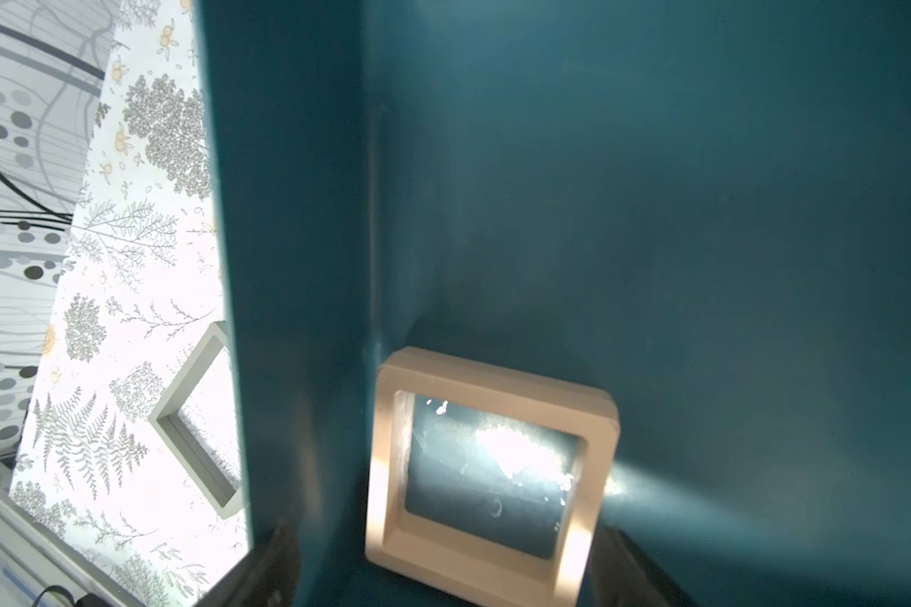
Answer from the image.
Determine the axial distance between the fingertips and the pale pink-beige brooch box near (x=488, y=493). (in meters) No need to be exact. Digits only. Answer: 0.03
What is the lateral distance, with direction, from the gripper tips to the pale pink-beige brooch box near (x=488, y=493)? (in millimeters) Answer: right: 14
